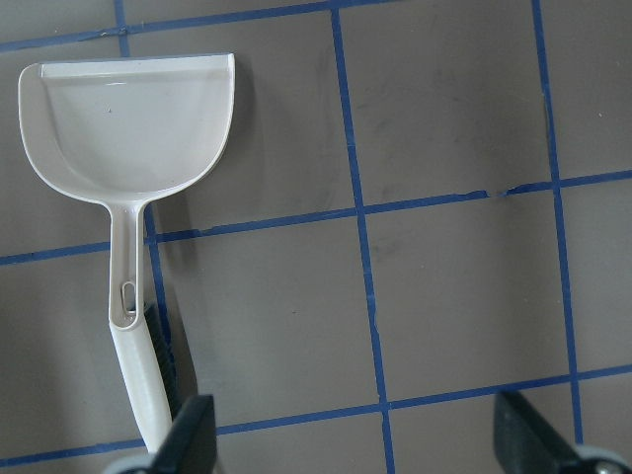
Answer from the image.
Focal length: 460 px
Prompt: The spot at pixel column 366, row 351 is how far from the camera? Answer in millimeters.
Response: Looking through the camera, the spot at pixel column 366, row 351 is about 548 millimeters away.

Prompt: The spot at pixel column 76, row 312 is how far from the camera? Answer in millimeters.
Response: Looking through the camera, the spot at pixel column 76, row 312 is about 531 millimeters away.

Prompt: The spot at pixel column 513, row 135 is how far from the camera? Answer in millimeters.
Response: Looking through the camera, the spot at pixel column 513, row 135 is about 538 millimeters away.

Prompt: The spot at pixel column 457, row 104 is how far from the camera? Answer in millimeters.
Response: Looking through the camera, the spot at pixel column 457, row 104 is about 533 millimeters away.

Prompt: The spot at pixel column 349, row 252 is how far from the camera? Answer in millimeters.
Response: Looking through the camera, the spot at pixel column 349, row 252 is about 539 millimeters away.

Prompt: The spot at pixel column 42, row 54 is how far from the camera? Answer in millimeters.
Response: Looking through the camera, the spot at pixel column 42, row 54 is about 510 millimeters away.

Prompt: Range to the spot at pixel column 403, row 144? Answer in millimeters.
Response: From the viewpoint of this photo, the spot at pixel column 403, row 144 is 534 millimeters away.

